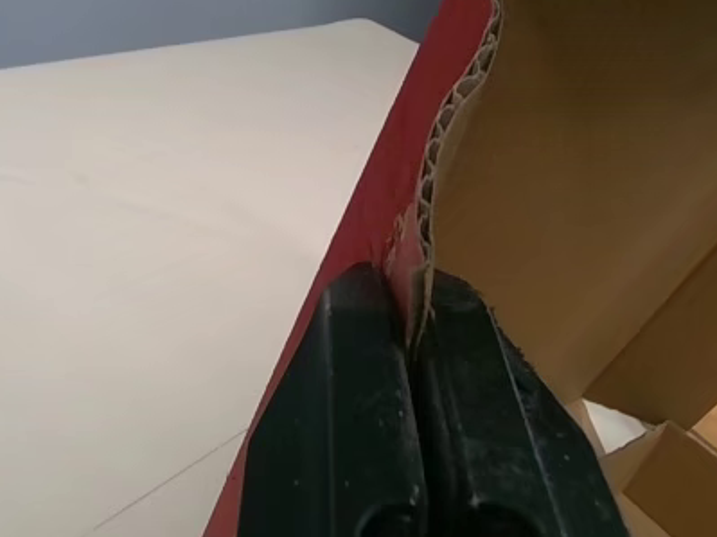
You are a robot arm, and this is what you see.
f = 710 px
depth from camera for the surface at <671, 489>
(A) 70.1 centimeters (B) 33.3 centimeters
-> B
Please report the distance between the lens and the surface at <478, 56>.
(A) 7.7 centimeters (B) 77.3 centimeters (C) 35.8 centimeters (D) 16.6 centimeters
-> A
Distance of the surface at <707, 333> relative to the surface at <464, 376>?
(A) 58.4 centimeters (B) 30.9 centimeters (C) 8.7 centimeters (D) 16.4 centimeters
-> B
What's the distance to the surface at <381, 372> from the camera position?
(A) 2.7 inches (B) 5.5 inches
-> A
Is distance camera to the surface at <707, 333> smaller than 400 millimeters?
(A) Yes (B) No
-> A
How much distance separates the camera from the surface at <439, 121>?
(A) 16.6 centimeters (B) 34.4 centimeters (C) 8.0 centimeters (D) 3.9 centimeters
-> C
